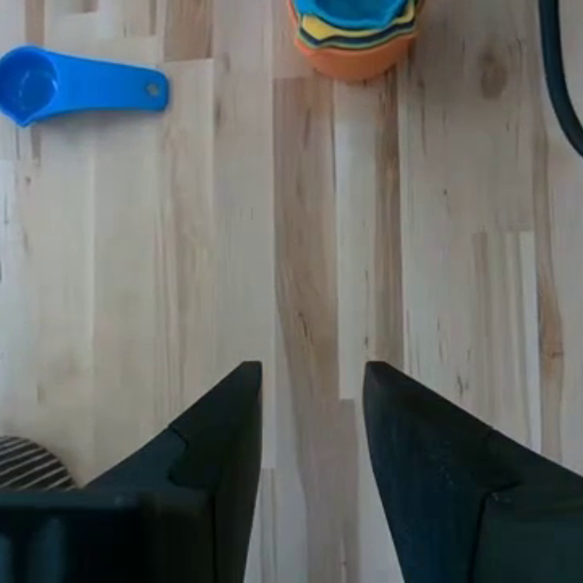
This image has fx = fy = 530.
Say the move that gets the fingers lined up with the orange cup. Give it in cm. Number only. Positive means right and down.
[+4.0, -8.0]
How much further along its pointing direction must the tool tip go to reach the level of the orange cup? Give it in cm. Number only.
27.6
